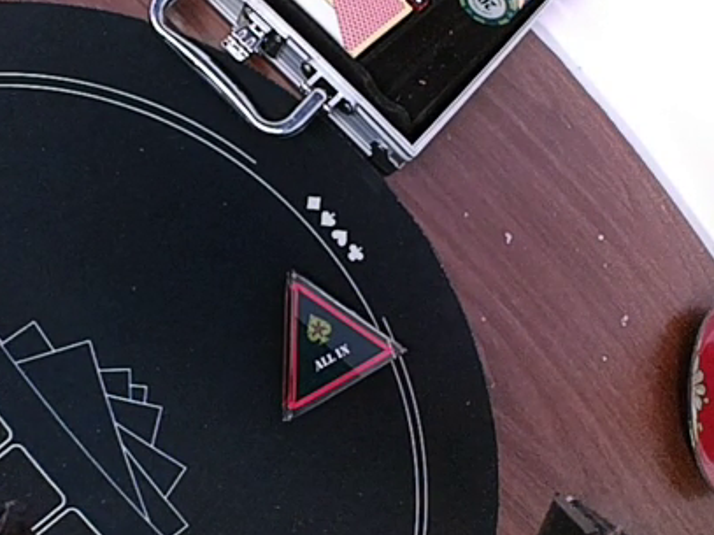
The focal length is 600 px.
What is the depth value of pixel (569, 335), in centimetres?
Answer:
Somewhere near 35.5 cm.
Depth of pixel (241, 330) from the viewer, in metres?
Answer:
Looks like 0.266 m.
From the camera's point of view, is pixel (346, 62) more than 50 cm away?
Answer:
no
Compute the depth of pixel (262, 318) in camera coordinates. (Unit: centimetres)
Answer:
Close to 27.2 cm.
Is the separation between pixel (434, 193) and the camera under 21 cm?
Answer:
no
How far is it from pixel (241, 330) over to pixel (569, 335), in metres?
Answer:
The distance is about 0.206 m.
